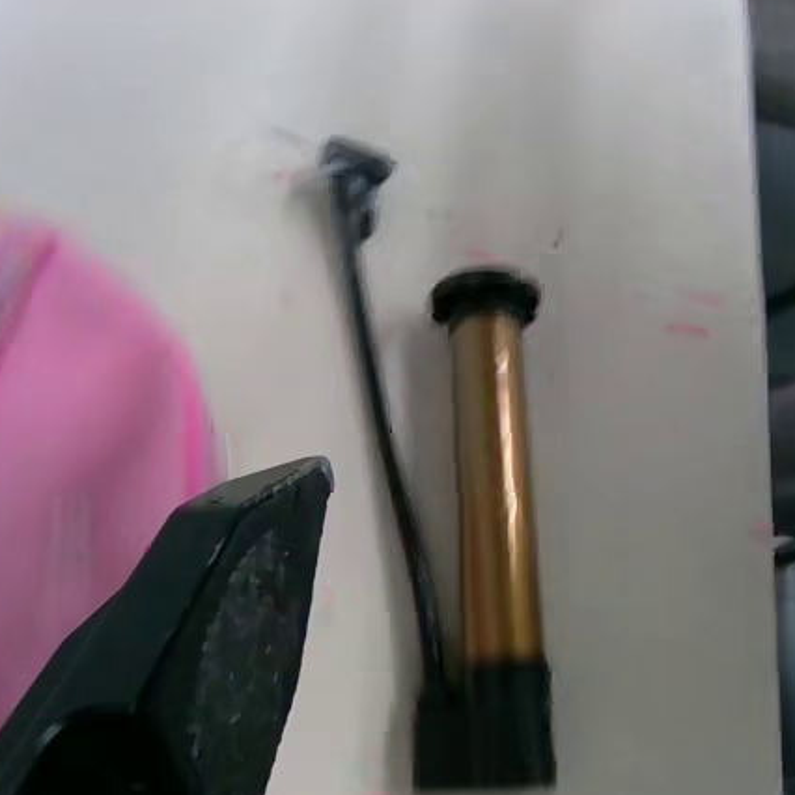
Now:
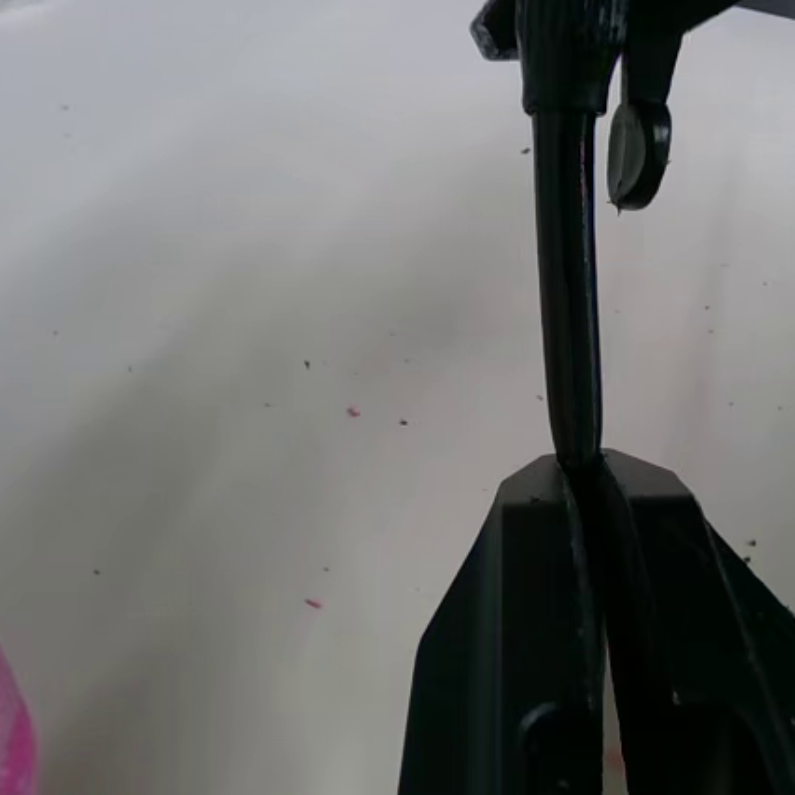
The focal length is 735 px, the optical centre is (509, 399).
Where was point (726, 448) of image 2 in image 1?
[538, 164]
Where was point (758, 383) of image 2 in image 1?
[558, 117]
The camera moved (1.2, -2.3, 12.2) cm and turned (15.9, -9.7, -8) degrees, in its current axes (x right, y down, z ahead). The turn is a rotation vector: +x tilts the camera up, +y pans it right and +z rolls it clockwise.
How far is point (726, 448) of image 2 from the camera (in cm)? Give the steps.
Match in image 1: (538, 164)
Lens distortion: small
Corrected for the turn = (538, 164) rotated by (-15.9, 9.7, 8) degrees = (679, 387)
Disparity in y = 387 - 448 = -61 px
Pixels from centre = 387 - 399 = -12 px
Depth = (focal length · move down - pixels from centre · move ahead) / disparity = (735 · (-2.3) - (-12) · 12.2) / (-61) = (-1690.5 - (-146.4)) / (-61) = -1544.1 / (-61) = 25.3 cm
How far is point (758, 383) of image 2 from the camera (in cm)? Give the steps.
Match in image 1: (558, 117)
Lens distortion: small
Corrected for the turn = (558, 117) rotated by (-15.9, 9.7, 8) degrees = (703, 346)
Disparity in x = 703 - 758 = -55 px
Pixels from centre = 703 - 509 = 194 px
Depth = (focal length · move right - pixels from centre · move ahead) / disparity = (735 · 1.2 - 194 · 12.2) / (-55) = (882 - 2366.8) / (-55) = -1484.8 / (-55) = 27.0 cm
